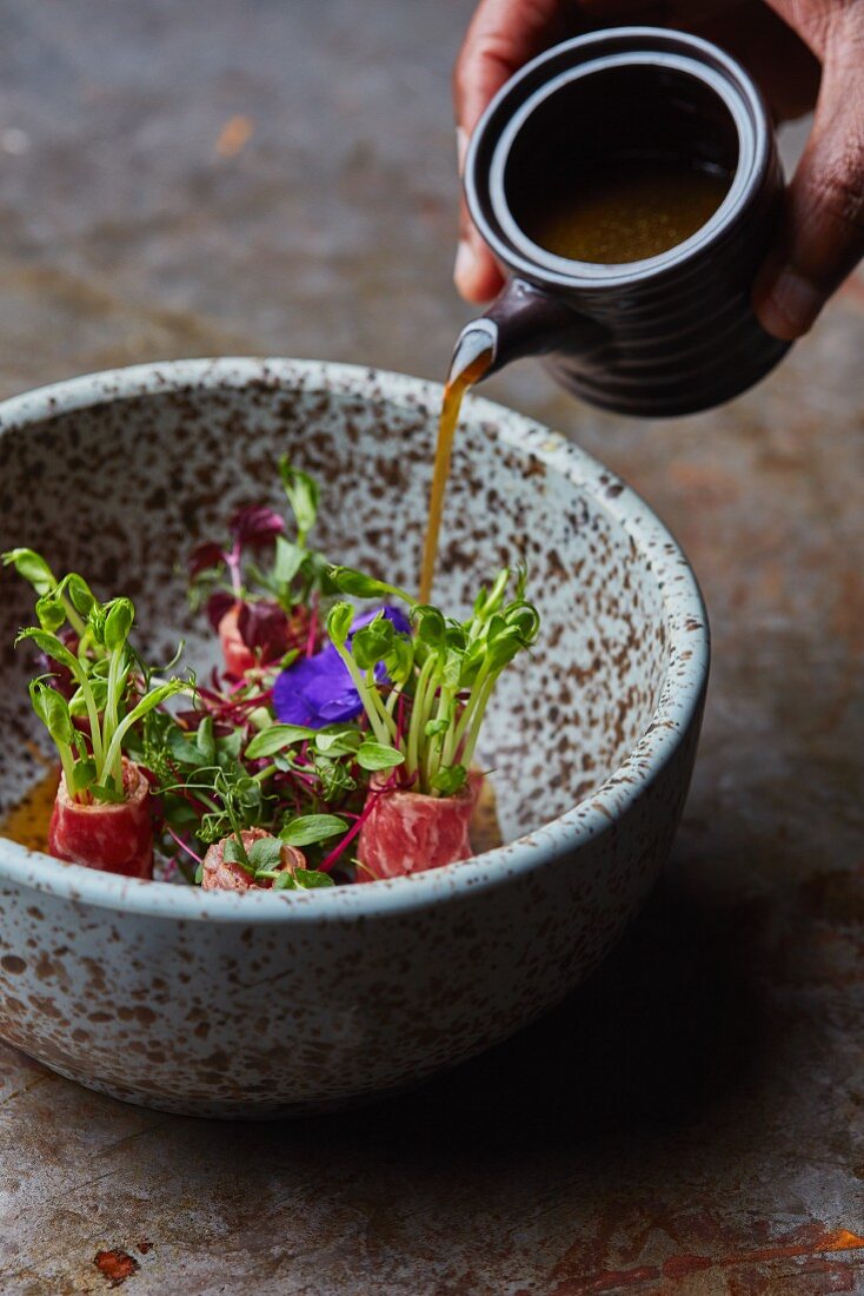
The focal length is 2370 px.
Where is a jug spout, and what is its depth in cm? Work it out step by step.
Position in the image: (523, 332)
Opposite edges: (453, 351), (593, 321)
Size in pixels = sqrt((593 - 453)^2 + (351 - 321)^2) = 143 px
Actual size ≈ 3.0 cm
Depth = focal length * actual size / size in pixels = 2370 * 3.0 / 143 = 49.7 cm
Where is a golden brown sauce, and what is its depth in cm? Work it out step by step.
Position in the image: (443, 461)
Opposite edges: (420, 600), (482, 351)
Size in pixels = sqrt((482 - 420)^2 + (600 - 351)^2) = 257 px
Actual size ≈ 5.7 cm
Depth = focal length * actual size / size in pixels = 2370 * 5.7 / 257 = 52.6 cm
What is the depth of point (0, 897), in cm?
42.1
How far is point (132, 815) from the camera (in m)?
0.468
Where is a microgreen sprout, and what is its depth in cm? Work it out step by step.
Position in the image: (90, 676)
Opposite edges: (38, 555), (115, 799)
Size in pixels = sqrt((115 - 38)^2 + (799 - 555)^2) = 256 px
Actual size ≈ 5.0 cm
Depth = focal length * actual size / size in pixels = 2370 * 5.0 / 256 = 46.3 cm
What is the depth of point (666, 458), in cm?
66.6
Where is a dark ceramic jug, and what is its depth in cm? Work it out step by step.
Position in the image: (660, 296)
Opposite edges: (615, 31), (642, 412)
Size in pixels = sqrt((642 - 615)^2 + (412 - 31)^2) = 382 px
Actual size ≈ 8.4 cm
Depth = focal length * actual size / size in pixels = 2370 * 8.4 / 382 = 52.1 cm
